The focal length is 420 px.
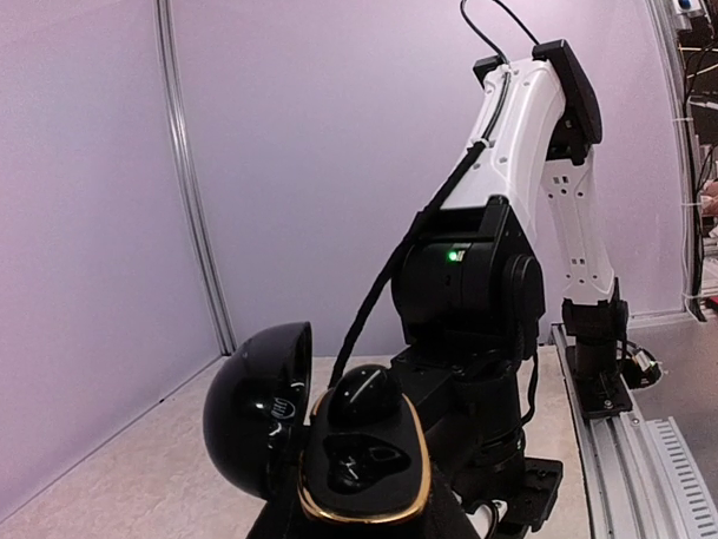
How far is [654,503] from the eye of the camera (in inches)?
11.13

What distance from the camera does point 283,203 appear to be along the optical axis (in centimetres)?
85.3

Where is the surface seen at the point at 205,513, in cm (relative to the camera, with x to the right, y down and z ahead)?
(-17.8, 28.5, 40.6)

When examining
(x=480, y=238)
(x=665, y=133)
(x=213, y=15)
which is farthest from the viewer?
(x=213, y=15)

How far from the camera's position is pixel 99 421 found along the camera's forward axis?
61.2 cm

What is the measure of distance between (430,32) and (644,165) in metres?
0.457

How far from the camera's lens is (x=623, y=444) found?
0.380m

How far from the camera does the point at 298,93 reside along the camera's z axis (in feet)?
2.558

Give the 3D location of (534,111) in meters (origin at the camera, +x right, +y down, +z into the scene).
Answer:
(0.126, -0.113, 0.267)

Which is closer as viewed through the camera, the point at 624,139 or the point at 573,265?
the point at 573,265

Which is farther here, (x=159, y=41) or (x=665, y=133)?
(x=159, y=41)

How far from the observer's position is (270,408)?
7.5cm

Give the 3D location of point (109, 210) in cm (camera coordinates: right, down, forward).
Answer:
(-47.6, -11.4, 69.1)

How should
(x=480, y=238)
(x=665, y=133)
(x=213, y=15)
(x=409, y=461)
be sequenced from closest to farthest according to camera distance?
(x=409, y=461)
(x=480, y=238)
(x=665, y=133)
(x=213, y=15)

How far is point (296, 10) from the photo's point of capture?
731 millimetres

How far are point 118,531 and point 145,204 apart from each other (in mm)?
629

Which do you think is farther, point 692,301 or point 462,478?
point 692,301

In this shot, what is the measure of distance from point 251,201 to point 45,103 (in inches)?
18.90

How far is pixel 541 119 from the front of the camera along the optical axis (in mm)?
272

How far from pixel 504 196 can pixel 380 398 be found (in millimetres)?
170

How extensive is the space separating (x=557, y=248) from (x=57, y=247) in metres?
0.883

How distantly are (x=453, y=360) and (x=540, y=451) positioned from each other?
0.968 feet

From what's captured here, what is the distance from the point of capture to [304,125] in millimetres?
795
